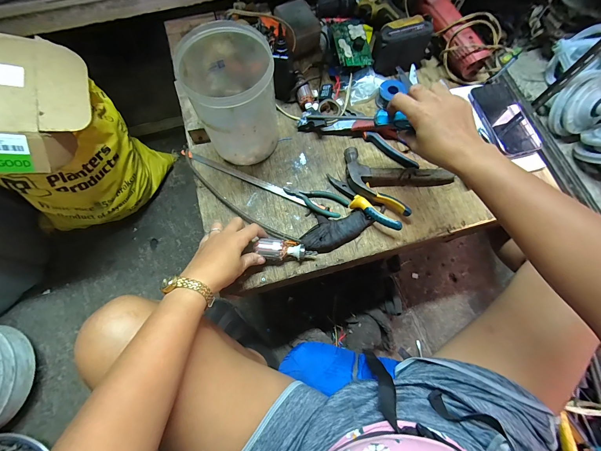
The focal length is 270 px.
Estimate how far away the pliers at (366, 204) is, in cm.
48.0
